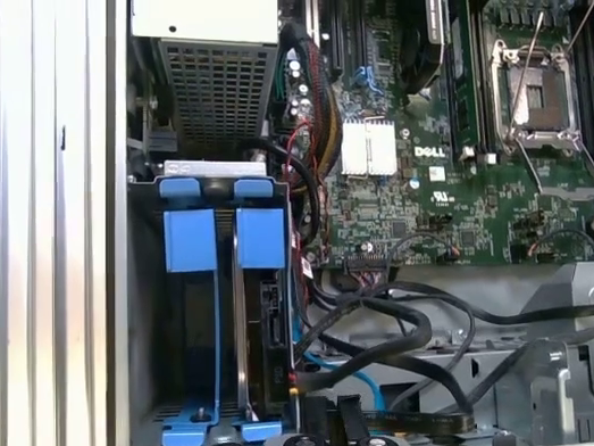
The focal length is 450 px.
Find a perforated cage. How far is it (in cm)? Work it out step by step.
Pixel: (220, 82)
Opposite edges: (173, 92), (267, 96)
Size in the image = √((267 - 173)² + (96 - 92)²) = 94 px
True size ≈ 4.9 cm
Distance from the camera = focal length × true size / size in the image = 450 × 4.9 / 94 = 23.5 cm
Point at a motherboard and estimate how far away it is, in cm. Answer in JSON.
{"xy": [483, 159], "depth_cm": 35.4}
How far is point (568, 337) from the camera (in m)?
0.241
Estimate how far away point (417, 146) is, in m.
0.362
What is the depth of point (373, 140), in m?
0.351
